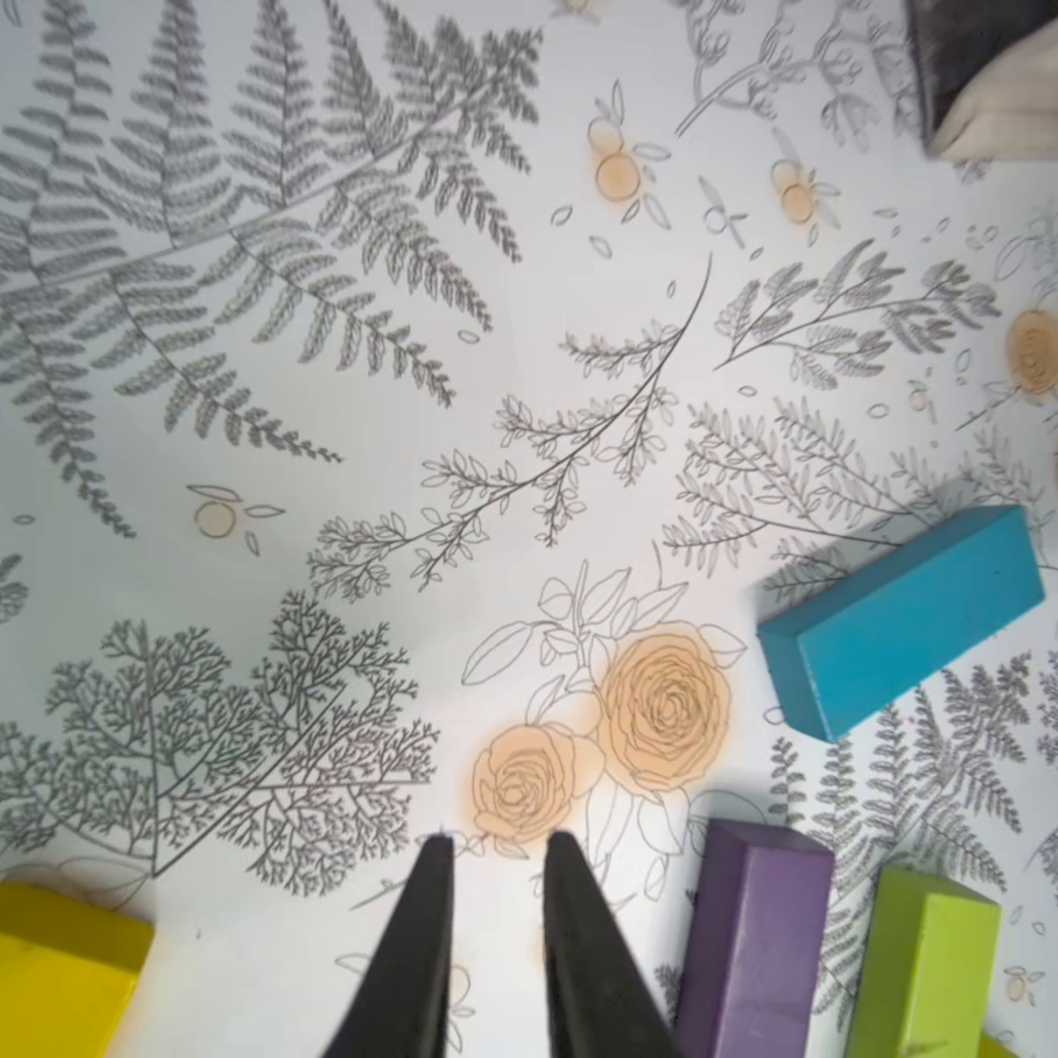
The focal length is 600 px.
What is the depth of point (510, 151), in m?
0.144
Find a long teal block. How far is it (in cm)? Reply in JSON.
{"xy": [890, 626], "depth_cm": 15.9}
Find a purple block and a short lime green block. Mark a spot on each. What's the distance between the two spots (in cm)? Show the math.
Purple block: pixel (755, 942), depth ≈ 14.5 cm
Short lime green block: pixel (936, 920), depth ≈ 16.2 cm
Difference across the image ≈ 5.7 cm
Depth difference = 16.2 − 14.5 = 1.7 cm
Straight-line distance = √(difference across the image² + depth difference²) = √(5.7² + 1.7²) = 5.9 cm
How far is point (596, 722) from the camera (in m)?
0.148
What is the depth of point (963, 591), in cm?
16.7
